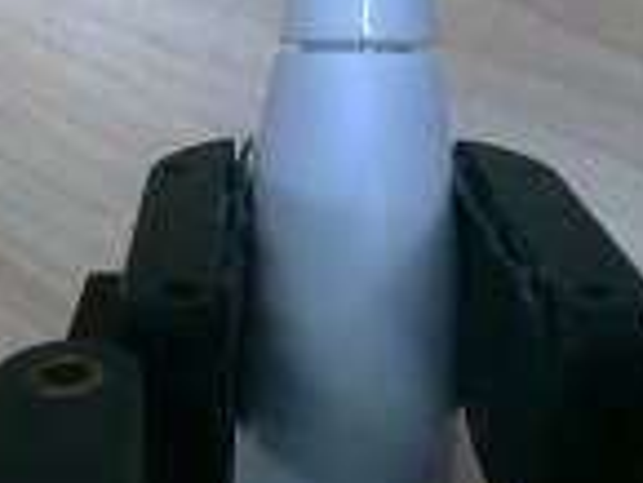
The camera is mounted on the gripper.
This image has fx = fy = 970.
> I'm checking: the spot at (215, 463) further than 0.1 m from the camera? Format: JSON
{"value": false}
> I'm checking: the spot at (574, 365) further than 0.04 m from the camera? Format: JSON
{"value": true}
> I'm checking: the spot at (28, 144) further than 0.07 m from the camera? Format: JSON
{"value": true}
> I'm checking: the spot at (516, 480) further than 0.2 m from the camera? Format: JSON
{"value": false}
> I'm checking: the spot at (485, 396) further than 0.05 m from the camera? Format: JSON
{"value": true}
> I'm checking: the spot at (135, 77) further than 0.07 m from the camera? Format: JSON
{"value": true}
